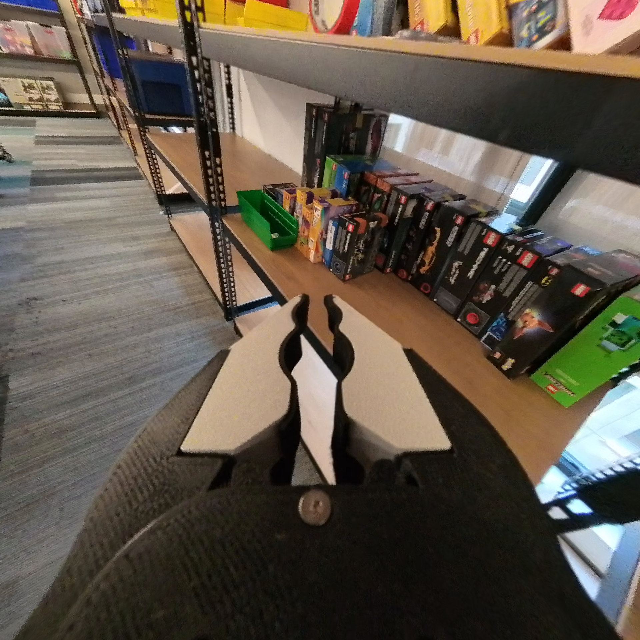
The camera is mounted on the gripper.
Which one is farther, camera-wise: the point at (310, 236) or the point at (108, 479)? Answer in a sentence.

My answer is the point at (310, 236).

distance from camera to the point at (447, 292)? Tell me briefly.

Close to 0.781 m.

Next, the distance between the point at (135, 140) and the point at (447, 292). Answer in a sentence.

My estimate is 4.330 m.

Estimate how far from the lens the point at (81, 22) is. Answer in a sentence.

It's roughly 3.599 m from the lens.

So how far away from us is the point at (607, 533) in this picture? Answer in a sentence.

The depth is 0.517 m.

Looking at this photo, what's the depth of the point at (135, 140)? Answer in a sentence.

The point at (135, 140) sits about 3.375 m away.

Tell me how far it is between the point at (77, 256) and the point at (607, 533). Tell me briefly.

Straight line: 2.680 m.

